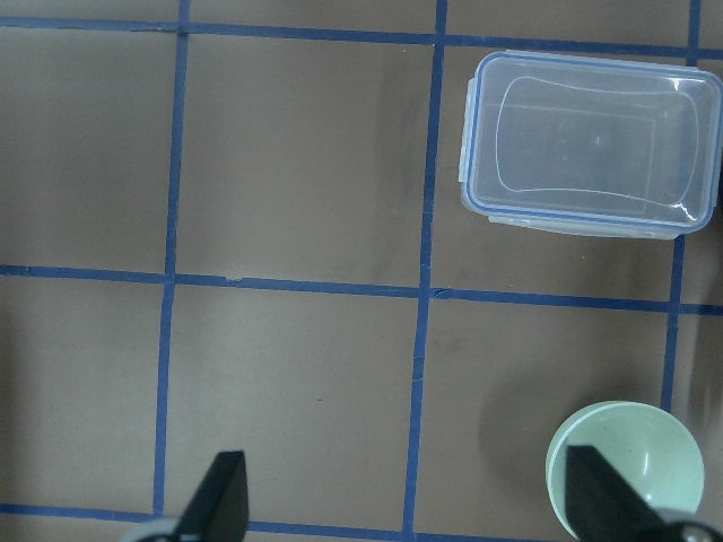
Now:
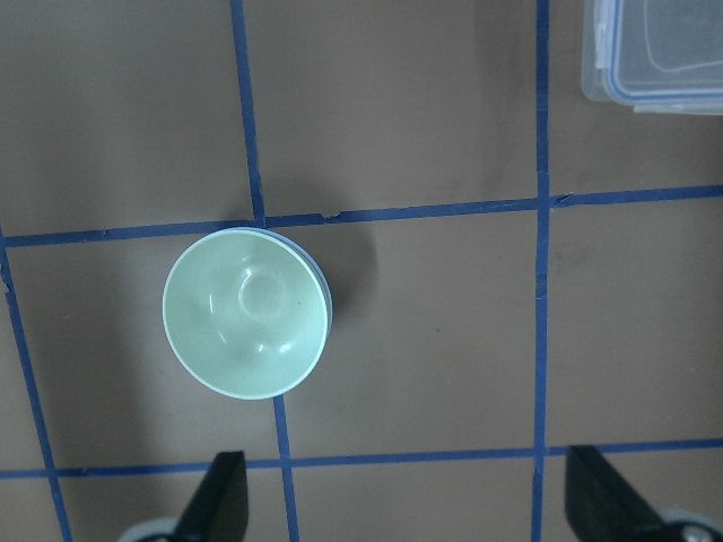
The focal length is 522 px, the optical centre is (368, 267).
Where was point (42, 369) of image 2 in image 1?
out of view
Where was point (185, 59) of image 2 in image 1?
[129, 131]
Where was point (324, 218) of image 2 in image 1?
[228, 281]
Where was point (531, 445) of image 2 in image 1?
[399, 529]
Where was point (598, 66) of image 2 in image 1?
[459, 180]
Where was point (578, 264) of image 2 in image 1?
[452, 353]
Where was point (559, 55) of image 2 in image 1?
[445, 170]
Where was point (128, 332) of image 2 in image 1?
[28, 366]
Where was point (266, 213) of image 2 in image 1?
[176, 271]
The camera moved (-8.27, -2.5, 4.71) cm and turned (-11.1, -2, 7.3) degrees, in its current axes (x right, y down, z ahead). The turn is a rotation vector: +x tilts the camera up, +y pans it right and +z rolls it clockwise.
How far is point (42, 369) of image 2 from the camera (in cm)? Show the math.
Same point in image 1: out of view, so can't triangulate
Depth by eye ≈ 49.6 cm
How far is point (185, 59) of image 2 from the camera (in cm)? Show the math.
Same point in image 1: (129, 131)
Lens distortion: small
With the camera's turn undone = (129, 131) rotated by (11.1, 2, -7.3) degrees = (113, 53)
Parallax in x = 113 - 185 = -72 px
Pixels from centre = 113 - 368 = -255 px
Depth = (focal length × move right - pixels from centre × move ahead) / parallax = (522 × (-8.27) - (-255) × 4.71) / (-72) = (-4316.94 - (-1201.05)) / (-72) = -3115.89 / (-72) = 43.3 cm
